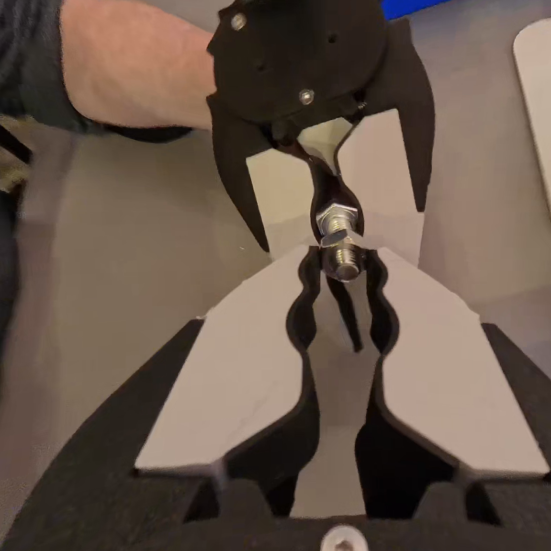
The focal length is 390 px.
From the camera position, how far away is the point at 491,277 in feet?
0.80

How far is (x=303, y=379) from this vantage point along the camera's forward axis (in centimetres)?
7.7

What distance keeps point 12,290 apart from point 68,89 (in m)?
0.17

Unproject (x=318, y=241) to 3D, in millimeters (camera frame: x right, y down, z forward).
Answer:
(19, -13, 156)

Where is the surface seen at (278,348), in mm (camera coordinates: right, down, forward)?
(2, 16, 85)

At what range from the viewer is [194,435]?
0.228 feet

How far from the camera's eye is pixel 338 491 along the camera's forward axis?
226 mm

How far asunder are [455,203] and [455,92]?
4.50 inches

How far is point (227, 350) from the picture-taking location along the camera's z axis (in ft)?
0.28

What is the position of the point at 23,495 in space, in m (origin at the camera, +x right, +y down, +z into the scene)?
(-0.168, 0.153, 0.297)

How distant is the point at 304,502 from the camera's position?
9.08 inches

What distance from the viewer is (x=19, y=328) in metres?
0.36

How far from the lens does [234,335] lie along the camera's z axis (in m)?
0.09

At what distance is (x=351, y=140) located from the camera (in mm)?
150

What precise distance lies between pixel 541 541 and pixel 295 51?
166 millimetres
